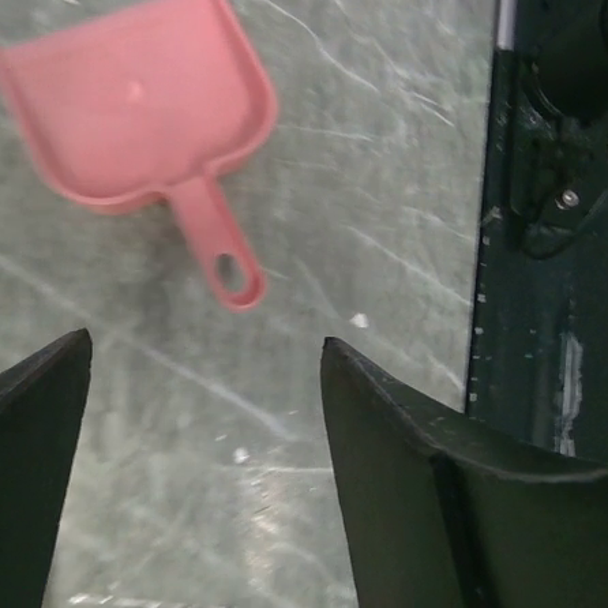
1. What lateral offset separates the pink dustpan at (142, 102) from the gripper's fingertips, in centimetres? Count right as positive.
-4.8
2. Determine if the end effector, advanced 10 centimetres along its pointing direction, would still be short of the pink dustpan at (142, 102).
Yes.
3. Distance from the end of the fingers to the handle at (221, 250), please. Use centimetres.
13.8
